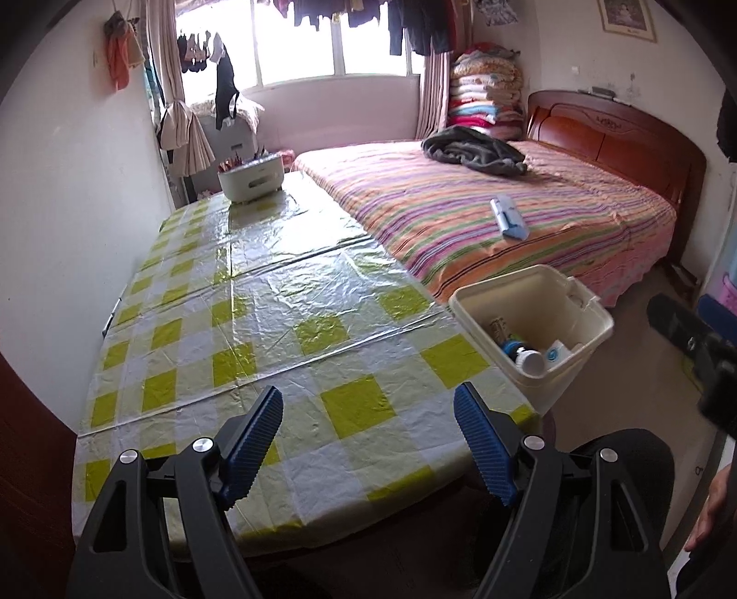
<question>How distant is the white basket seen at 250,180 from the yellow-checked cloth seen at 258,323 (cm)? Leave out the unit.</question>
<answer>59.6</answer>
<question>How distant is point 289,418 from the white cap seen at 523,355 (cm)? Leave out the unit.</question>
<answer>24.8</answer>
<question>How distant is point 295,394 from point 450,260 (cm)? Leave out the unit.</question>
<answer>31.7</answer>
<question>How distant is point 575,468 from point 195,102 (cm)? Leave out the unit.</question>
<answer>243.0</answer>
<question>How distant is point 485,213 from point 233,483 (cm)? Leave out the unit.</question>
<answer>62.9</answer>
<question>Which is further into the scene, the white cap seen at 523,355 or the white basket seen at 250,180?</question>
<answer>white basket</answer>
